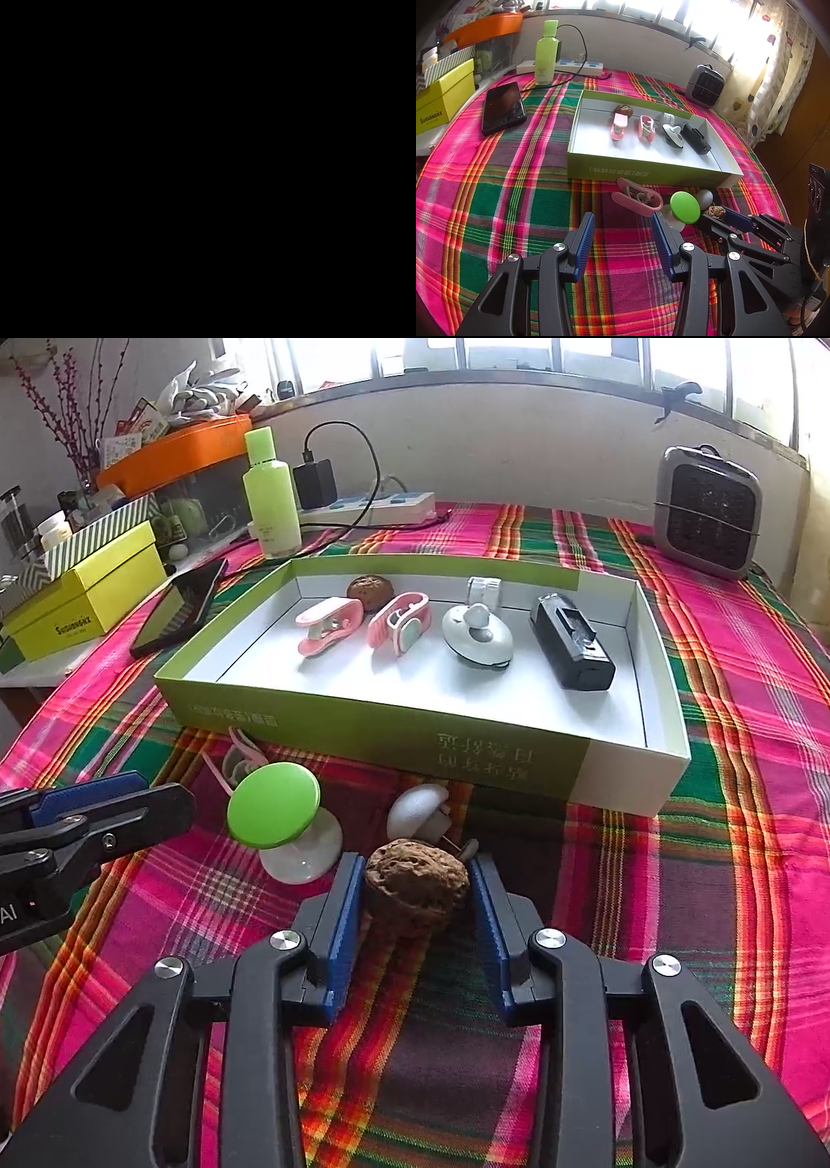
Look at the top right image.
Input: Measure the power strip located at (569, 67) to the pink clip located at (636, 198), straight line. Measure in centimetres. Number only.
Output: 38.8
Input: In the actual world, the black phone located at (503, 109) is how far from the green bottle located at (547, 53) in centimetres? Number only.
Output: 15.6
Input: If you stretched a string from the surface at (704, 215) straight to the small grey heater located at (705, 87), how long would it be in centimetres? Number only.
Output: 43.0
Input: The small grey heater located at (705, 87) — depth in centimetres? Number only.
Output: 38.5
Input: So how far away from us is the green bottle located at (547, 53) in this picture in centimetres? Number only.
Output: 22.6
